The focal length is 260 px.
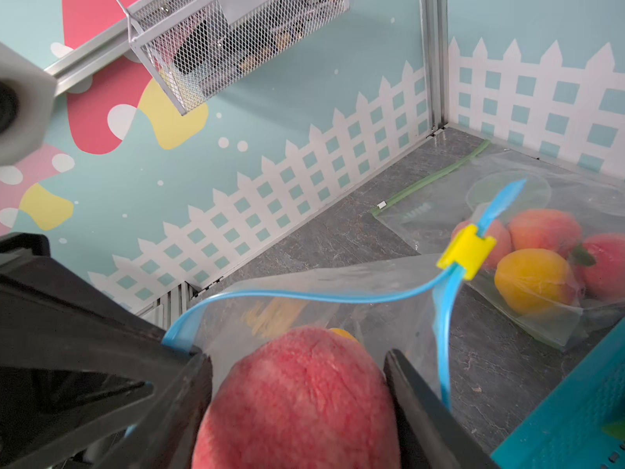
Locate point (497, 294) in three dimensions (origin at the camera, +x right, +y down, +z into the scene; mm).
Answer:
(236, 72, 355)

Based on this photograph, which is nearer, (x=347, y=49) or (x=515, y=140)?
(x=347, y=49)

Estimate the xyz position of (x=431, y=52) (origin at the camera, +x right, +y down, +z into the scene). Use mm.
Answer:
(245, -356, 556)

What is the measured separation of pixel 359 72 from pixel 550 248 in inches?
16.60

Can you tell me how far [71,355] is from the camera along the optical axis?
85mm

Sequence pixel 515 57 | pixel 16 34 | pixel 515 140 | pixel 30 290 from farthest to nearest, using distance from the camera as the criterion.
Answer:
pixel 515 140 > pixel 515 57 > pixel 16 34 > pixel 30 290

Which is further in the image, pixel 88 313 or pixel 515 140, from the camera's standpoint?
pixel 515 140

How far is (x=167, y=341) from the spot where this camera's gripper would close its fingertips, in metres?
0.052

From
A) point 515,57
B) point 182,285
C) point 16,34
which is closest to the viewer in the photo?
point 16,34

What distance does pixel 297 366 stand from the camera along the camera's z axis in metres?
0.082

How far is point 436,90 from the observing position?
604 mm

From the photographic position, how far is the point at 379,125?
0.620m

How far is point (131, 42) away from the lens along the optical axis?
0.803ft

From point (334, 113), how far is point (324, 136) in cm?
4.9

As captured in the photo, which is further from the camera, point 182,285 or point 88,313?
point 182,285

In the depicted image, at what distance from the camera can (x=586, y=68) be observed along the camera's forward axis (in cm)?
39.2

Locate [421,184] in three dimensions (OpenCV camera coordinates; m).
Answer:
(0.212, -0.093, 0.531)

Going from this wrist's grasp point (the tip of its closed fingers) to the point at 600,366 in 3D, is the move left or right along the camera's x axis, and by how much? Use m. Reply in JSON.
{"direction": "right", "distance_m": 0.226}

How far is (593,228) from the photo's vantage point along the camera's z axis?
1.248 ft

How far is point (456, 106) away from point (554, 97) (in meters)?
0.190

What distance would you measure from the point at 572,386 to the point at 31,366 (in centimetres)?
32.8

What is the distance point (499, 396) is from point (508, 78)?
48.5cm

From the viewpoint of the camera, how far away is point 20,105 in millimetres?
76

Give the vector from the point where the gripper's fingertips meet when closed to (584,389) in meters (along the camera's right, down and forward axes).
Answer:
(0.210, 0.061, 0.119)

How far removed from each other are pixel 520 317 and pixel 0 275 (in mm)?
412

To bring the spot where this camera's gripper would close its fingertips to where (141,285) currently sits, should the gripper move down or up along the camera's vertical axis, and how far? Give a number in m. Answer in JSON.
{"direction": "down", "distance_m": 0.061}

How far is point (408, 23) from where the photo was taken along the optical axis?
521 millimetres
